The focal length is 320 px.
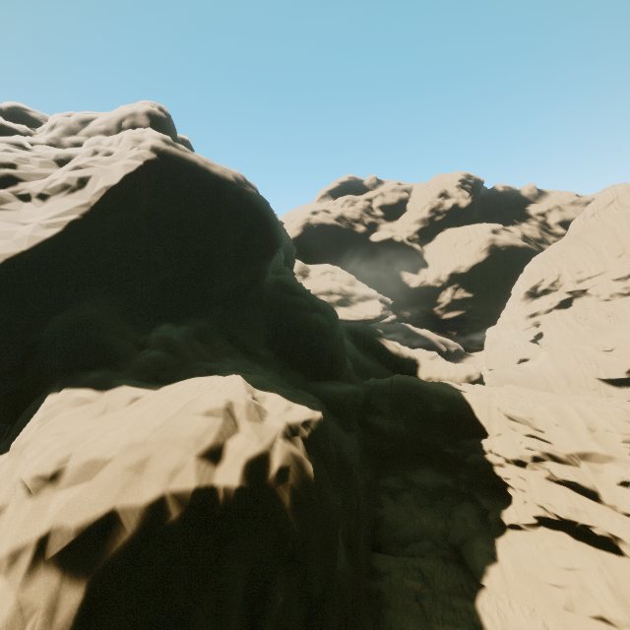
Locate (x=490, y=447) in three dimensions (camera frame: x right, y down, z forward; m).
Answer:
(7.72, 5.82, 13.84)

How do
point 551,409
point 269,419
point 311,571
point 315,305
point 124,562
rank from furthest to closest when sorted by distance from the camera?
point 315,305
point 551,409
point 269,419
point 311,571
point 124,562

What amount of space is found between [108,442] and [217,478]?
304cm

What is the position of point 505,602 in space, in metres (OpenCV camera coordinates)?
(5.56, 8.41, 9.20)

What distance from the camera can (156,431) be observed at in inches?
332

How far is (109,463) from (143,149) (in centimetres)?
2039

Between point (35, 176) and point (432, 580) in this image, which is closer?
point (432, 580)

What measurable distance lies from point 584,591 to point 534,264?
7085 centimetres

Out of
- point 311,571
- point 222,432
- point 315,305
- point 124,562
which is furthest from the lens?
point 315,305

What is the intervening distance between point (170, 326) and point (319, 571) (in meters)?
12.4

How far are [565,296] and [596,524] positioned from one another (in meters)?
62.9

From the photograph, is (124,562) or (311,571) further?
(311,571)

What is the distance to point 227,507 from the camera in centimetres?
734

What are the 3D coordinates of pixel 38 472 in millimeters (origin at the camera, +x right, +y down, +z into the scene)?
(-6276, 3591, 7160)

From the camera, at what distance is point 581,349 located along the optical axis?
163 feet

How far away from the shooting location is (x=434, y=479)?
48.2 feet

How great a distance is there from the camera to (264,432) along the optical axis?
9023 mm

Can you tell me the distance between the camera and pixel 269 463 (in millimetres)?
8344

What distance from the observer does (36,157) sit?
19984 mm

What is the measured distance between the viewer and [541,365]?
52.4 meters

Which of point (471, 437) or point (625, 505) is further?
point (471, 437)

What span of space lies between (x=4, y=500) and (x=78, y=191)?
49.8 feet

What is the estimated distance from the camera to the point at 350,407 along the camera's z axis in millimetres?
18203
